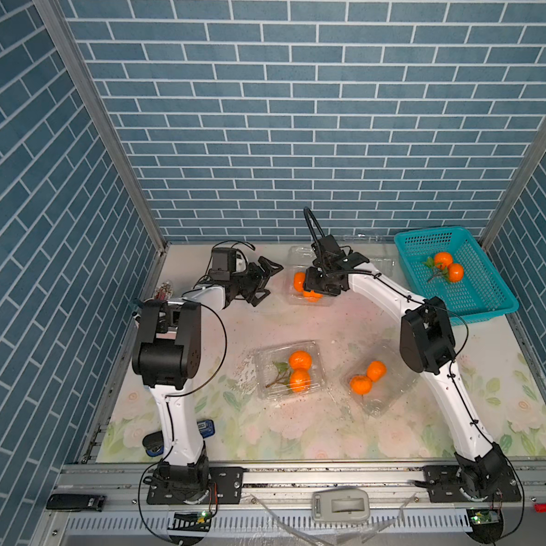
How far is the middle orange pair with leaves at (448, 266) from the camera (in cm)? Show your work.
Edge pixels: (433, 256), (464, 275)
True size ~ 11.3 cm
Size in the image = sqrt((464 - 433)**2 + (275 - 256)**2) = 36 px
Focal length ~ 340 px
Distance from the camera = focal length * true size / size in the image = 340 * 11.3 / 36 = 106.7 cm
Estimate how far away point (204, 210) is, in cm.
115.9
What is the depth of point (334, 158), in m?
1.014
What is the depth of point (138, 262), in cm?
112.4
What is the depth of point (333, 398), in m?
0.882
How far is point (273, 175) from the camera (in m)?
1.060
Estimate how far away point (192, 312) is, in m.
0.565
